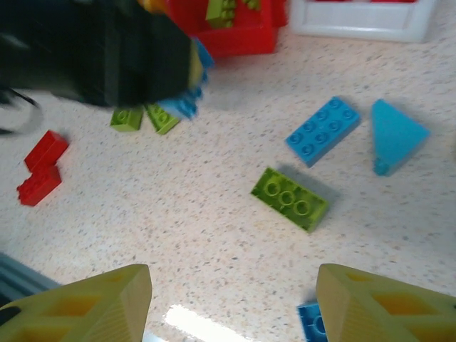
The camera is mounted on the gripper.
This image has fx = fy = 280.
**Question:** Should the end effector go left or right so it's aligned with the light blue brick located at (333, 122)?
**Answer:** Right for the light blue brick located at (333, 122).

**Question:** Should the end effector go left or right so it's aligned with the red plastic brick located at (53, 145)?
**Answer:** Left for the red plastic brick located at (53, 145).

**Question:** Should the end effector go left or right so it's aligned with the small white open-topped plastic bin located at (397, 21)?
**Answer:** Right for the small white open-topped plastic bin.

**Question:** Should the end effector go left or right so it's aligned with the lime green brick located at (304, 208)?
**Answer:** Right for the lime green brick located at (304, 208).

**Question:** What forward advance puts the fingertips level with the light blue brick located at (333, 122)? Round it.
**Answer:** Around 18 cm forward.

**Question:** If we only count the gripper's forward direction, how far is the lime green brick located at (304, 208) from the fingertips? Round it.
**Answer:** I'd say 14 cm.

